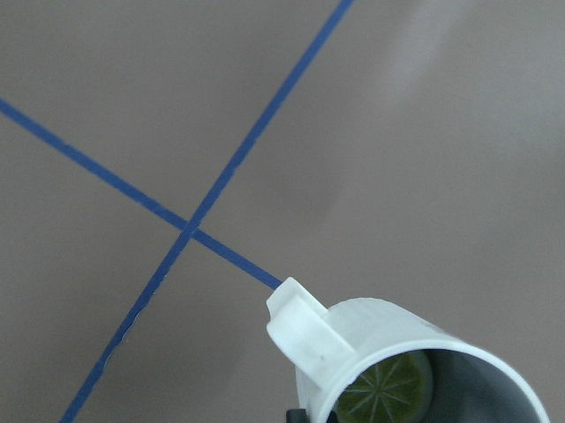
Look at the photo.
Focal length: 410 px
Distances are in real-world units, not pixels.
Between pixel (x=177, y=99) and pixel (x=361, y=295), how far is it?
25.0 centimeters

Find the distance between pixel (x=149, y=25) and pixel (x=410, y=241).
31.6 centimeters

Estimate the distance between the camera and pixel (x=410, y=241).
38.9 centimeters

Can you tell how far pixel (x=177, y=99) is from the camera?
37.9 centimeters

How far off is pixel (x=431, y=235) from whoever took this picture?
39.1 centimeters

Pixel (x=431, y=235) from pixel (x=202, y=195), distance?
21.9 centimeters

